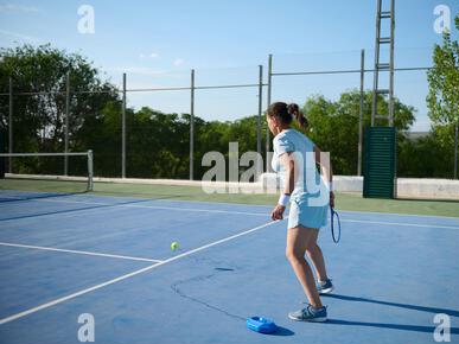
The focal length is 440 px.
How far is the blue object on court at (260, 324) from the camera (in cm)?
359.4
